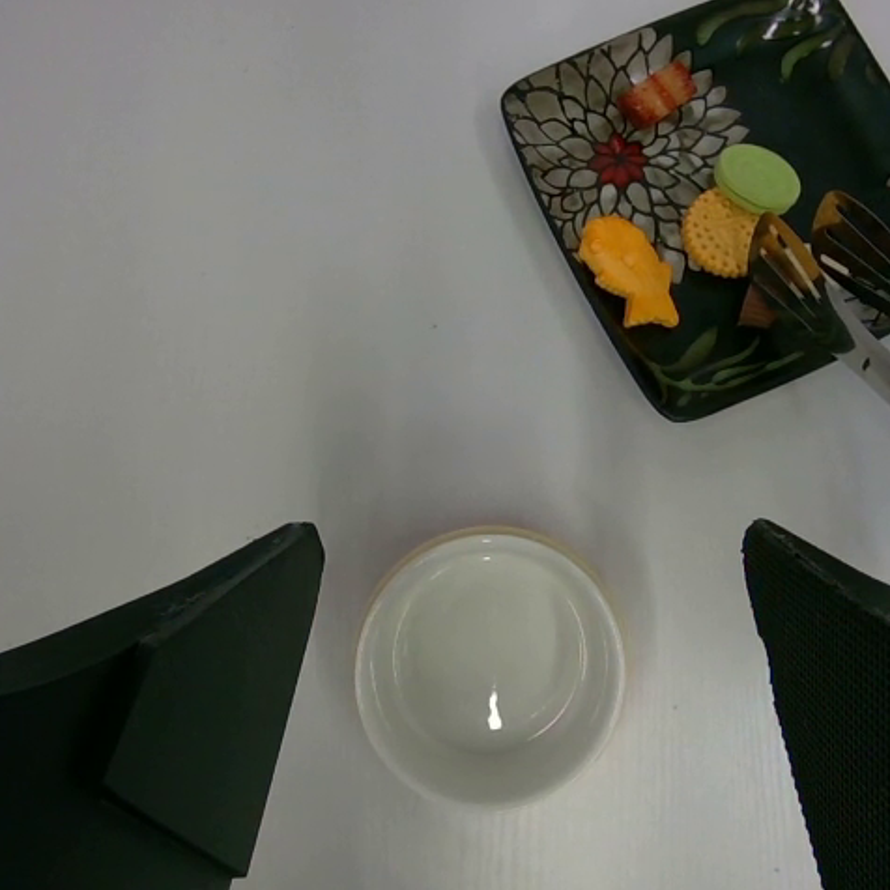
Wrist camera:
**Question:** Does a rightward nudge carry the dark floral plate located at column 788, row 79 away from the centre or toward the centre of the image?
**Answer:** away from the centre

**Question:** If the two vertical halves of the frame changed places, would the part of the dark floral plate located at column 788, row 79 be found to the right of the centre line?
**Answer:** no

